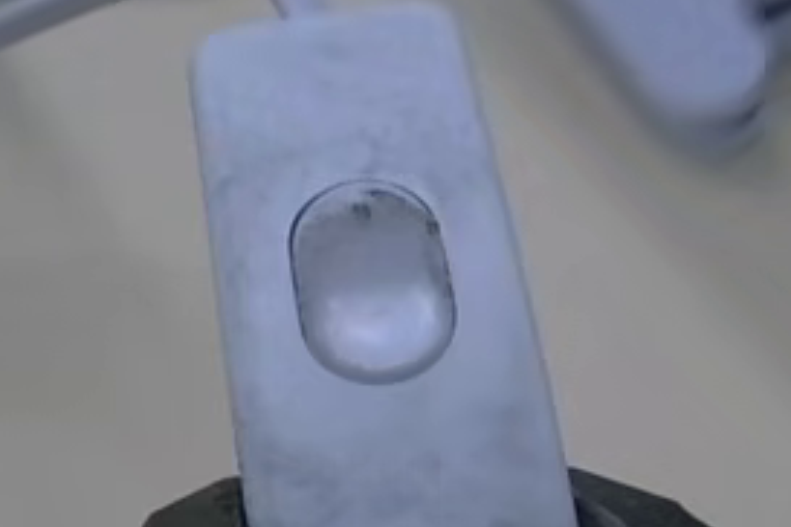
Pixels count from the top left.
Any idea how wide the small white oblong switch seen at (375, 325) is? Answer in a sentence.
The small white oblong switch seen at (375, 325) is approximately 1.2cm in width.
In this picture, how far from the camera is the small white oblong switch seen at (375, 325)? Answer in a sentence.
The photo places the small white oblong switch seen at (375, 325) at a depth of 8.8cm.
